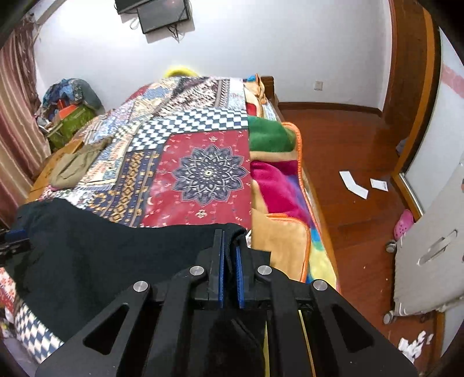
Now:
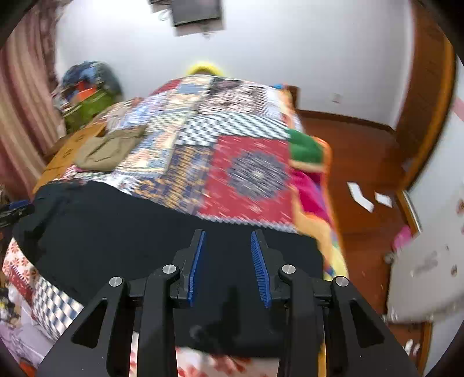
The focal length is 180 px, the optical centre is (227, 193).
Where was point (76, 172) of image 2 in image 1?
[51, 191]
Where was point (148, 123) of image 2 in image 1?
[115, 134]
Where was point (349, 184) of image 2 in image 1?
[342, 173]
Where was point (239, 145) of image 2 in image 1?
[189, 143]
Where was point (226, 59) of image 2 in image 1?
[200, 59]
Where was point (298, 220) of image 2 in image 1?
[256, 223]
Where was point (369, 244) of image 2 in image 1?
[369, 235]
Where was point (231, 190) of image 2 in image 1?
[176, 194]
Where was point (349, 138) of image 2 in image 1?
[336, 125]
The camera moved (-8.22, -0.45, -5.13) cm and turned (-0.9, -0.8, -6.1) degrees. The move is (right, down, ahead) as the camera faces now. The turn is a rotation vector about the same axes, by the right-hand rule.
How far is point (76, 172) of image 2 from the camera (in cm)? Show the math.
Match in image 1: (51, 191)
Lens distortion: too large to triangulate
Estimated depth ≈ 47.5 cm
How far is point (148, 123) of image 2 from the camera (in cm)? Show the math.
Match in image 1: (115, 134)
Lens distortion: too large to triangulate
Estimated depth ≈ 60.8 cm
